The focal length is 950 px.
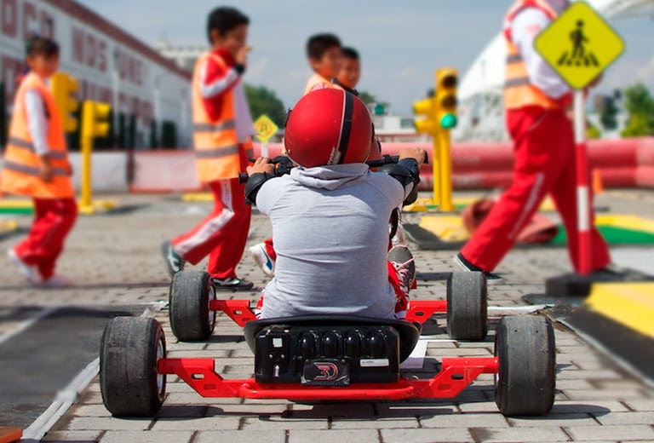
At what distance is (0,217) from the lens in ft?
59.1

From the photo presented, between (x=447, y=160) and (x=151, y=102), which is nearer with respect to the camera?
(x=447, y=160)

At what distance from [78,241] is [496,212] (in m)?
7.87

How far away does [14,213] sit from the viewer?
63.5 ft

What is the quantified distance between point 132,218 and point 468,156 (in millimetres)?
9535

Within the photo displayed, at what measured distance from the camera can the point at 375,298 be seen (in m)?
3.22

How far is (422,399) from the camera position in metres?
3.42

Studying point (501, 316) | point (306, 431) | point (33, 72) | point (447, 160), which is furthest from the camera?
point (447, 160)

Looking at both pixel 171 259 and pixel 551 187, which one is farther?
pixel 551 187

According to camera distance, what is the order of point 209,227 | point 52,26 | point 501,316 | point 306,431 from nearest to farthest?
point 306,431 → point 501,316 → point 209,227 → point 52,26

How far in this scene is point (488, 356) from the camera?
3.64 metres

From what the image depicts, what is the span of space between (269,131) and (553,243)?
676cm

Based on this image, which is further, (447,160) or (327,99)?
(447,160)

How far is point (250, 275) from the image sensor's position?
3836 millimetres

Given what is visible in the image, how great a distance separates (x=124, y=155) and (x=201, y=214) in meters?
12.9

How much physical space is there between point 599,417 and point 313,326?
101 centimetres

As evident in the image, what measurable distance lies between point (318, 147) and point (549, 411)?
3.85 ft

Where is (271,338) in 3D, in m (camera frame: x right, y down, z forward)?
(-0.18, 0.38, 3.09)

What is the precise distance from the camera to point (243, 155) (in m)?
3.97

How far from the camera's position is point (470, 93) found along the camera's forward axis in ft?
95.1

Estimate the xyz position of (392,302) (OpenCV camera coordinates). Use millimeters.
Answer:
(224, 277, 3277)

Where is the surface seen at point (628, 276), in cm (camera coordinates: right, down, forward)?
(215, 39, 680)

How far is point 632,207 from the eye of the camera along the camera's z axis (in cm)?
1692
